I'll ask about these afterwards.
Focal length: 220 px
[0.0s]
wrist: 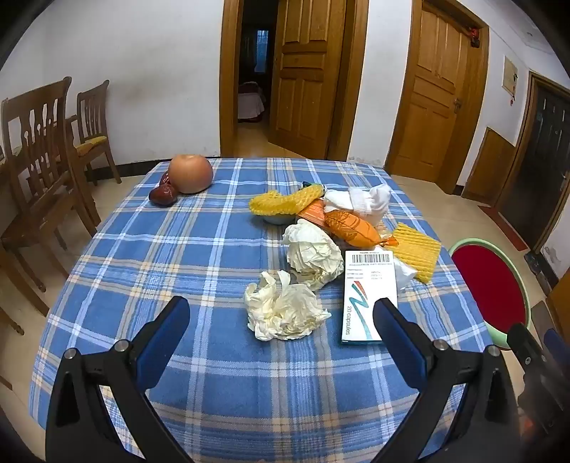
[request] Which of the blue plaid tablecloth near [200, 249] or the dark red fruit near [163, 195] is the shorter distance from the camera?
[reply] blue plaid tablecloth
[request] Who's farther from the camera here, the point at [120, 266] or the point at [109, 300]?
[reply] point at [120, 266]
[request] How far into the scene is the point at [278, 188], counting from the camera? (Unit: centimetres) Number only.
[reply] 36.9
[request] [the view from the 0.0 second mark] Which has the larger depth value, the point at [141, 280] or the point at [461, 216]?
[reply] point at [461, 216]
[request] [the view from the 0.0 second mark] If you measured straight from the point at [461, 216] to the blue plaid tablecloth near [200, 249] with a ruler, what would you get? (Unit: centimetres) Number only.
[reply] 215.8
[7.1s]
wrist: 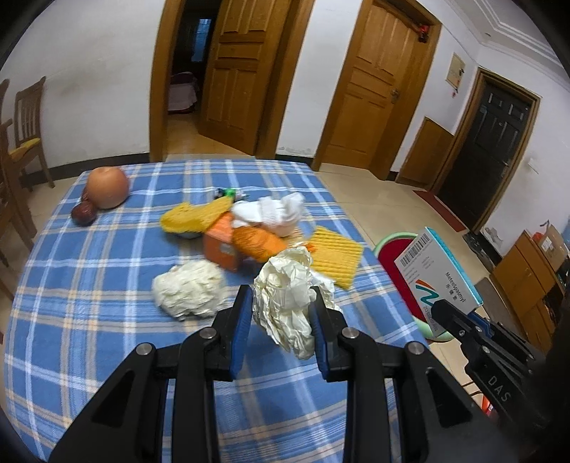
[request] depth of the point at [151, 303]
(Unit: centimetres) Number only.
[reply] 19.1
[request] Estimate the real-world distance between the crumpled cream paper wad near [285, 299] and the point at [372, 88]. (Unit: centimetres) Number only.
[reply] 227.4
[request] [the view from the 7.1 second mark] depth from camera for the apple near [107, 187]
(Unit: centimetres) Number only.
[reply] 24.2
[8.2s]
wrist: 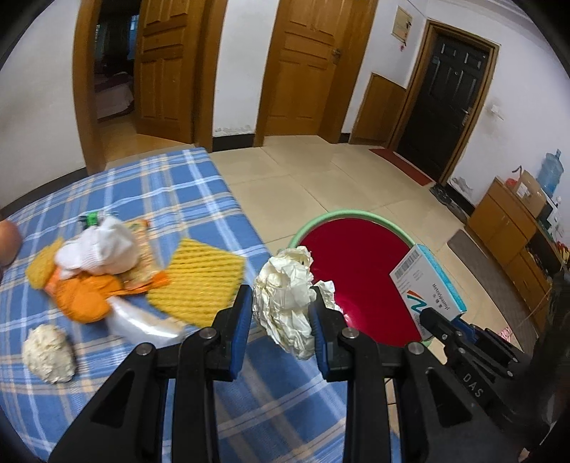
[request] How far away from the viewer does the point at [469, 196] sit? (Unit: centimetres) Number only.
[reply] 172.5
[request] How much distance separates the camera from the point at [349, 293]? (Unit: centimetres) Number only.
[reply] 47.3
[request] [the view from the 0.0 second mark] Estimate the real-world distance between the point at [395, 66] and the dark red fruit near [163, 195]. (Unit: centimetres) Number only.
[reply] 175.0
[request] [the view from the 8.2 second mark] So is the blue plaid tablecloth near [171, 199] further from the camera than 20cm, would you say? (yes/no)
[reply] Yes.
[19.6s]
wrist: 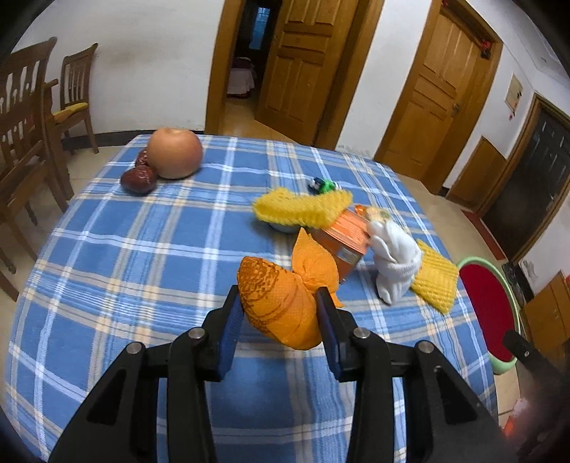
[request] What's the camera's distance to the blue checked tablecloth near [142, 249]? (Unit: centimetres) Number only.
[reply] 17.7
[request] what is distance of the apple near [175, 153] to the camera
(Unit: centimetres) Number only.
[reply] 22.4
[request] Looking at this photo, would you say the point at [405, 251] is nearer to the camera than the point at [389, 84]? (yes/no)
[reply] Yes.
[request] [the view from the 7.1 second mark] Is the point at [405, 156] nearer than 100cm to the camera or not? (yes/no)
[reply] No.
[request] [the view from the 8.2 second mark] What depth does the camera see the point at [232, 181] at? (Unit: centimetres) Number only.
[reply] 132.1
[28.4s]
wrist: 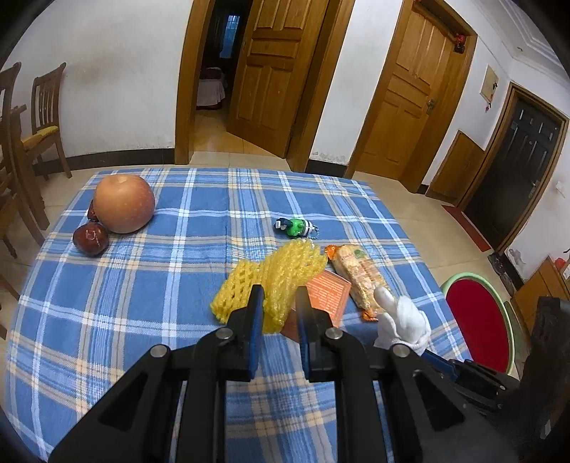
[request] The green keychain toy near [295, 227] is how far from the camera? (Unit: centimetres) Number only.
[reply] 25.5
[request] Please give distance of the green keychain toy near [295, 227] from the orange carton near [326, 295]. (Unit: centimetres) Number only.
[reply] 11.1
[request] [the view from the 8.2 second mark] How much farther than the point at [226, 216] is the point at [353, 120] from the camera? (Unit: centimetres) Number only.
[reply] 177.2
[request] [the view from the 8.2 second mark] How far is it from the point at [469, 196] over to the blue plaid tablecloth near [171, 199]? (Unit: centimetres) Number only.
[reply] 266.5
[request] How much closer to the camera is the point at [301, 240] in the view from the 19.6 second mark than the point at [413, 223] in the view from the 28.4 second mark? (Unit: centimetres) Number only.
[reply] 140.0
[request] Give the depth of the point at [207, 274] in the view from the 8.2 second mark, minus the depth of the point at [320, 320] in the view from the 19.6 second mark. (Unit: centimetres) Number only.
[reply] 9.6
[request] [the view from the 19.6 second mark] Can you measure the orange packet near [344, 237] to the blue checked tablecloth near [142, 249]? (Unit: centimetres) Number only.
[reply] 18.4
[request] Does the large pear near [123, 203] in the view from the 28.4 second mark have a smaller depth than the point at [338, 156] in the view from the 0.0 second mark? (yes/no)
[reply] Yes.
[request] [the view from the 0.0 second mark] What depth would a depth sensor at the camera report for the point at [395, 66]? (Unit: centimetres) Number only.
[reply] 108.8
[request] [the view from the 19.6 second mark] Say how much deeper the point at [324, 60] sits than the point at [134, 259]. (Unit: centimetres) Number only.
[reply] 112.6
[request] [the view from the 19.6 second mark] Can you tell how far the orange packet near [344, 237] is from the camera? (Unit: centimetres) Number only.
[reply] 17.8
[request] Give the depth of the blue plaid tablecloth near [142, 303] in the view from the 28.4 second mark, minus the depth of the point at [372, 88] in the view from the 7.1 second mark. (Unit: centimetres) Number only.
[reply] -146.9
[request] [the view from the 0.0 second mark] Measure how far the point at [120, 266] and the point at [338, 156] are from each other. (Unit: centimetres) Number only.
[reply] 167.2
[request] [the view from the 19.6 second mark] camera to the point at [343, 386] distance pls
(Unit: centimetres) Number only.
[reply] 13.2
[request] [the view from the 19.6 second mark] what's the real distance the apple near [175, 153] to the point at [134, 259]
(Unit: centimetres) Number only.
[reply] 13.1
